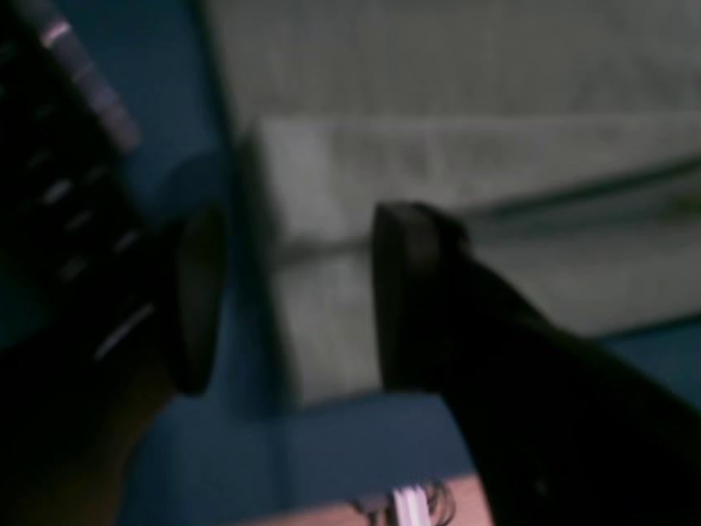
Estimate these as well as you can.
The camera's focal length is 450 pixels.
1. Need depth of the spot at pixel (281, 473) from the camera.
16.0 centimeters
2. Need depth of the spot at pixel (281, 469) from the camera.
16.0 centimeters
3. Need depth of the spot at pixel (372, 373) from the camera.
16.6 centimeters
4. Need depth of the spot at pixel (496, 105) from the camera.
18.8 centimeters
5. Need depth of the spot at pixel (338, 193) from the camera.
16.7 centimeters
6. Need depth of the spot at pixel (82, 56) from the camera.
14.4 centimeters
